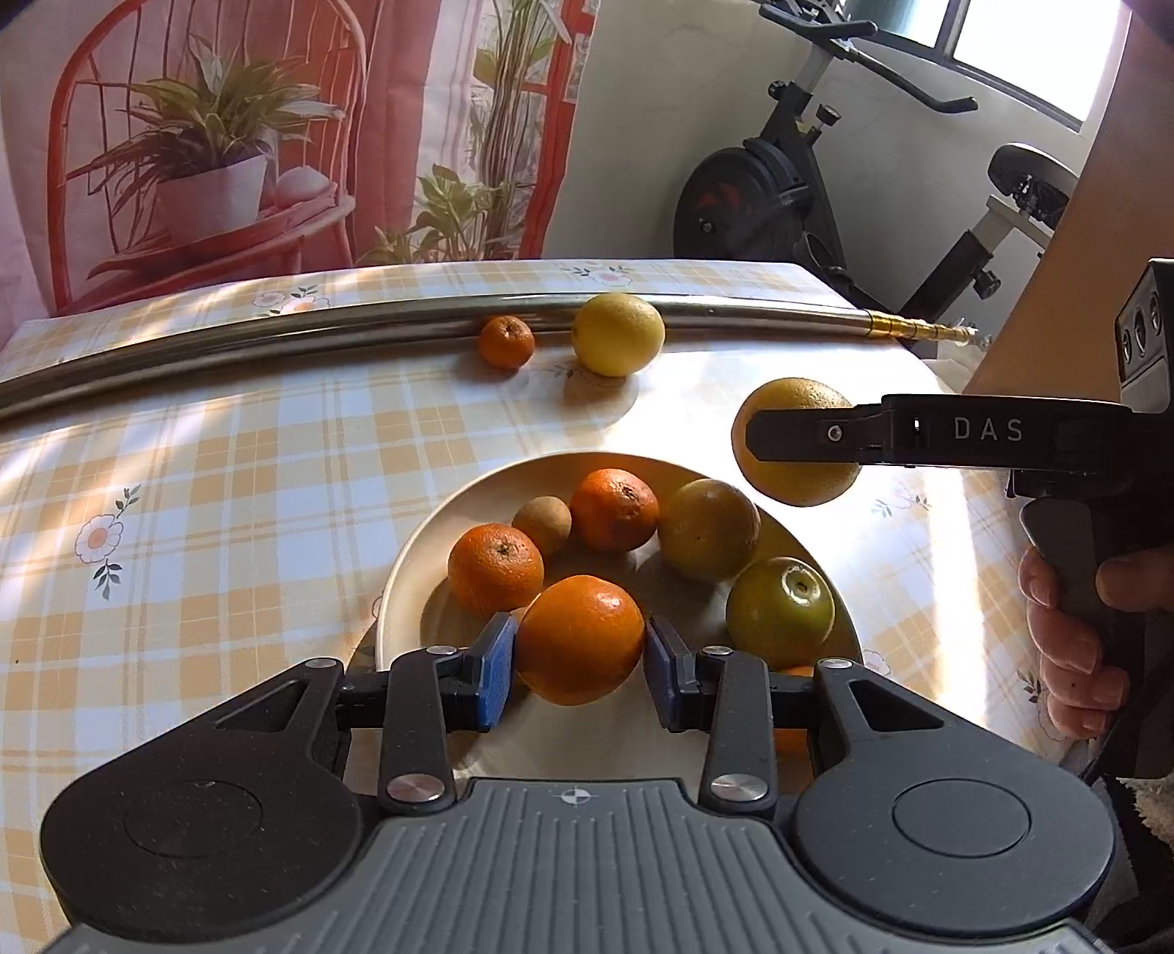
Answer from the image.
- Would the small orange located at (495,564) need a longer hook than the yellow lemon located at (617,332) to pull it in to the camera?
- No.
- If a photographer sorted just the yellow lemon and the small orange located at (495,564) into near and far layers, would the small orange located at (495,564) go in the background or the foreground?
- The foreground.
